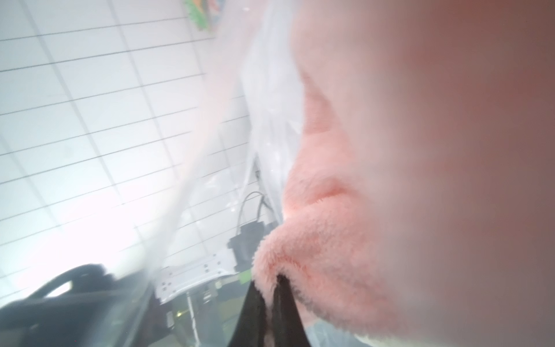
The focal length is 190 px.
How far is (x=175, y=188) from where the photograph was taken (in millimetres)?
648

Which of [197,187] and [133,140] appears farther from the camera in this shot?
[197,187]

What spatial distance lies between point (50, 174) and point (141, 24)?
44.8cm

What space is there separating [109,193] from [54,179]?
12.5 cm

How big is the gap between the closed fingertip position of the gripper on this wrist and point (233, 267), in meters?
0.36

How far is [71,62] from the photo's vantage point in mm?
484

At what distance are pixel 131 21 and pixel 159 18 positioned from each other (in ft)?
0.23

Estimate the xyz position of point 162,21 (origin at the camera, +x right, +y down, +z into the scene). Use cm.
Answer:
(-29.8, -38.8, 52.9)

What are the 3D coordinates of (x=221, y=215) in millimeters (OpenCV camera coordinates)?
(-187, 146, 734)

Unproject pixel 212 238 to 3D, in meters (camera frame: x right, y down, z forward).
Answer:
(-0.227, 0.231, 0.744)

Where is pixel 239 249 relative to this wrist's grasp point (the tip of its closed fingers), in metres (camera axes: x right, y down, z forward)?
(-0.070, 0.101, 0.326)

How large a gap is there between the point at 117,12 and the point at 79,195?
47.4 cm

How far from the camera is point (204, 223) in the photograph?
0.72 meters

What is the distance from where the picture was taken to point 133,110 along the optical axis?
1.820 feet

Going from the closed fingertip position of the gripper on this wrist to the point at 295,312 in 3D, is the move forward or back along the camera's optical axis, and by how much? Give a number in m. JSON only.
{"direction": "back", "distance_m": 0.027}

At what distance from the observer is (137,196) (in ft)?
2.00

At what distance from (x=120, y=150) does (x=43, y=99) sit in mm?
187

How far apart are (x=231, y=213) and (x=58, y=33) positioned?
0.65m

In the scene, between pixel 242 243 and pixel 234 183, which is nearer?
pixel 242 243

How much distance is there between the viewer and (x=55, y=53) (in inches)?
18.53

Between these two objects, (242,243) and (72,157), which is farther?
(72,157)

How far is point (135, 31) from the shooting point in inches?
20.25

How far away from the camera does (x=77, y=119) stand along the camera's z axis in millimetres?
514

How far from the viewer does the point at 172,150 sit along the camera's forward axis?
0.62 metres

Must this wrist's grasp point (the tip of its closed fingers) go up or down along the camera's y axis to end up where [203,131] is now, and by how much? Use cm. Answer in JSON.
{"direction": "up", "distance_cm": 18.0}
